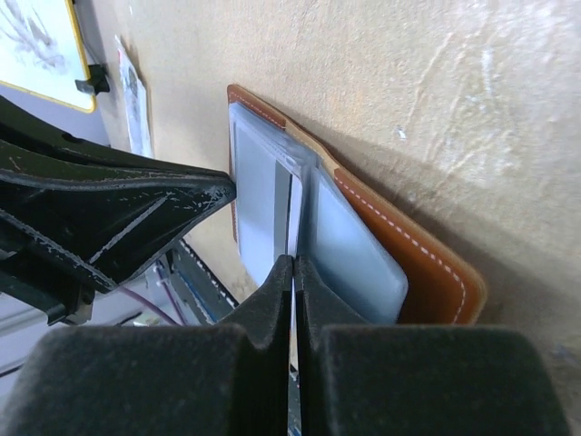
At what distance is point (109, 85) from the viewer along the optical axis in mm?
486

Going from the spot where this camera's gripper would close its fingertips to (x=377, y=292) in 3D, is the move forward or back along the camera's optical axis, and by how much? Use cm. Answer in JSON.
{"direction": "back", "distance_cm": 4.3}

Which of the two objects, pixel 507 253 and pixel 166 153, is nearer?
pixel 507 253

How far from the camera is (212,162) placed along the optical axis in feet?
0.808

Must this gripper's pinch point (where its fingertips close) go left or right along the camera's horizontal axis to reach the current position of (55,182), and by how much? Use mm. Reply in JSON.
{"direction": "left", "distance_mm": 96}

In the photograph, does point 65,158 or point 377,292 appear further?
point 65,158

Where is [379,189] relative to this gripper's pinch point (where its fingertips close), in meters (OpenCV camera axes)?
(0.029, -0.027, -0.029)

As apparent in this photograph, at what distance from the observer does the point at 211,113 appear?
0.220m

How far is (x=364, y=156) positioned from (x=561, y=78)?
0.198 ft

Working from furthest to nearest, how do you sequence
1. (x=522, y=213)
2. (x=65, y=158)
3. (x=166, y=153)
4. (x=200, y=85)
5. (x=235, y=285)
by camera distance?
(x=166, y=153) > (x=235, y=285) > (x=200, y=85) > (x=65, y=158) > (x=522, y=213)

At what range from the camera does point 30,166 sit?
5.51 inches

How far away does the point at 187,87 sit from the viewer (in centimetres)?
24.1

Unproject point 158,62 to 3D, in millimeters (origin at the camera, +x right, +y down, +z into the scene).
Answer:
(-108, -125, 276)

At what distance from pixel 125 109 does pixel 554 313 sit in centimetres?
45.3

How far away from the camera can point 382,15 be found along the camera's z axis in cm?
9.8

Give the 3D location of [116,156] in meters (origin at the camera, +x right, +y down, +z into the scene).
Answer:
(-0.088, -0.032, 0.173)

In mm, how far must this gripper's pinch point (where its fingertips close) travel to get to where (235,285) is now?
159

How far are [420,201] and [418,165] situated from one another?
1.1 centimetres

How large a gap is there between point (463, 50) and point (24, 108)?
762 millimetres

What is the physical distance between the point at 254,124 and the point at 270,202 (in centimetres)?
3.4

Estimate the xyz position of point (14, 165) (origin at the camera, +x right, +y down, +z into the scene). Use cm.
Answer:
(-10.8, -2.2, 13.5)

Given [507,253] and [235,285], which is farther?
[235,285]

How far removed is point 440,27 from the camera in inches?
3.36

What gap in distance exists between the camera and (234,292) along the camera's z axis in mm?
305

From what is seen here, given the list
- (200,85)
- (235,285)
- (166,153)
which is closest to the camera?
(200,85)

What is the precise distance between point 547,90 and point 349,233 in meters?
0.063

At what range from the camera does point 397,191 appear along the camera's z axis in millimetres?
115
